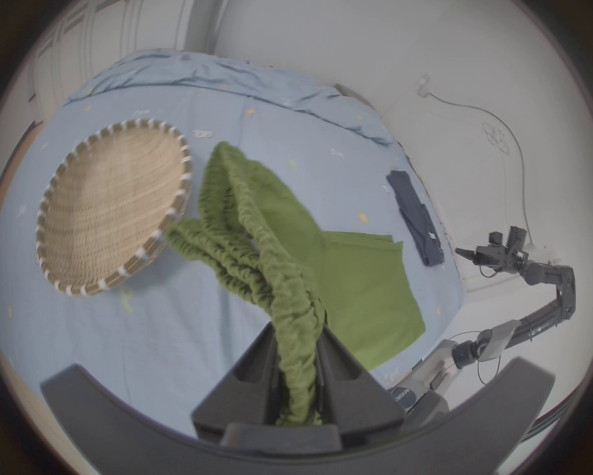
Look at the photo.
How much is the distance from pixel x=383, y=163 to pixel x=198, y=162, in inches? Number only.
28.0
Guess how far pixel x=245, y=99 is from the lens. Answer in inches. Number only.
16.6
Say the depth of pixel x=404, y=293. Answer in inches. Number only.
10.6
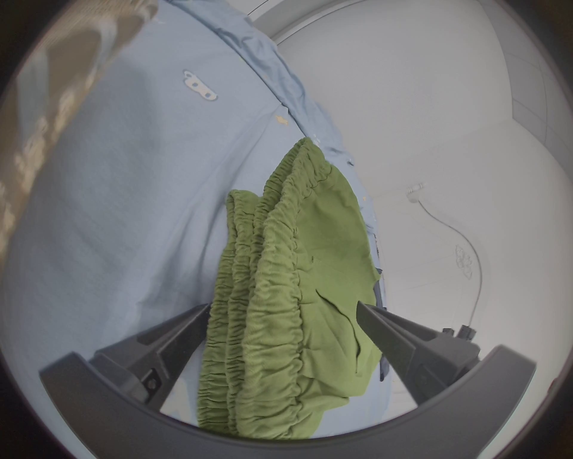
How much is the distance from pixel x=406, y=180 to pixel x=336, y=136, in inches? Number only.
42.8
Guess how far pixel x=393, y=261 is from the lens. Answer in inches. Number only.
36.0
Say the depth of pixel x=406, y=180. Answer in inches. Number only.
45.8
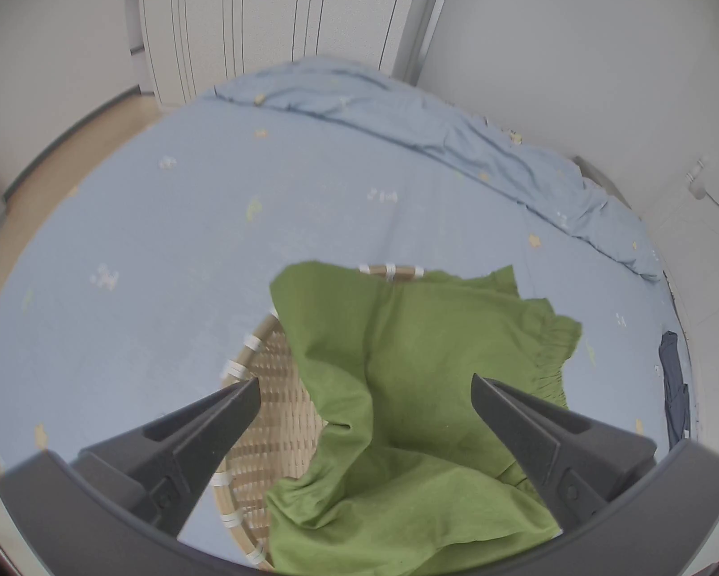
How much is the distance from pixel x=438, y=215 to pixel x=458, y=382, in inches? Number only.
11.7
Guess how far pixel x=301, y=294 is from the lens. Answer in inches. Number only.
5.5
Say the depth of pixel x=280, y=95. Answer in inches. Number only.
18.1
